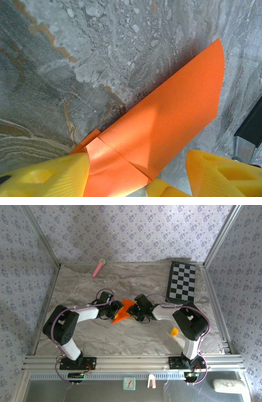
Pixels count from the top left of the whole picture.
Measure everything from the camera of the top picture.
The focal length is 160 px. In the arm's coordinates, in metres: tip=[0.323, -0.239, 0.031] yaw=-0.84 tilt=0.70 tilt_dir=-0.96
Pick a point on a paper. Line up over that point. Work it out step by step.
Paper: at (163, 123)
Where the gripper would land: (120, 145)
Offset right in the picture ≈ 0.037 m
Offset up in the picture ≈ 0.001 m
Picture right, in the arm's axes = (cos(yaw), sin(yaw)) = (cos(-0.84), sin(-0.84)) = (0.667, -0.745)
Picture up, in the arm's axes = (-sin(yaw), cos(yaw)) = (0.745, 0.667)
Move = offset right * picture right + offset up * picture up = 0.037 * (0.667, -0.745) + 0.001 * (0.745, 0.667) = (0.025, -0.027) m
Goal = tip + move = (0.323, -0.239) + (0.025, -0.027) = (0.348, -0.266) m
Length of the move = sqrt(0.025^2 + (-0.027)^2) = 0.037 m
Lined up before the move (within 0.02 m)? 0.037 >= 0.02, so no
